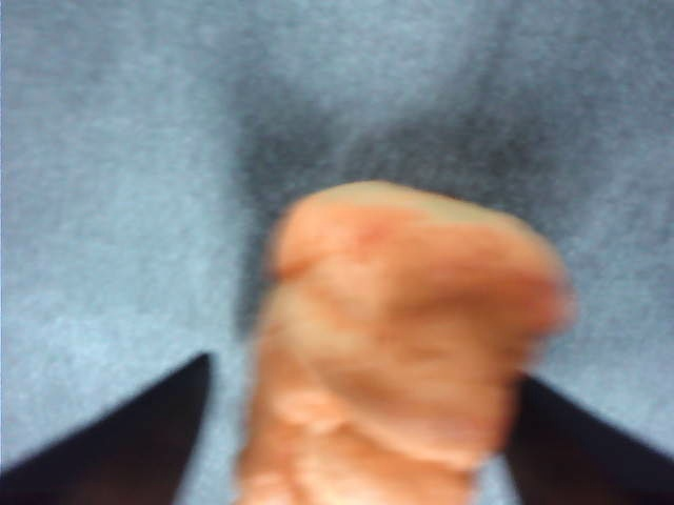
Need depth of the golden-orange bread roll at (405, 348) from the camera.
85 mm
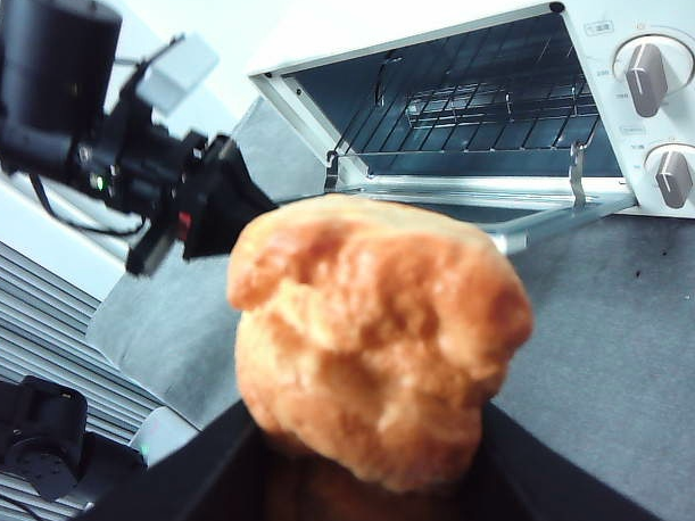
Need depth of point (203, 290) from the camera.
684 mm
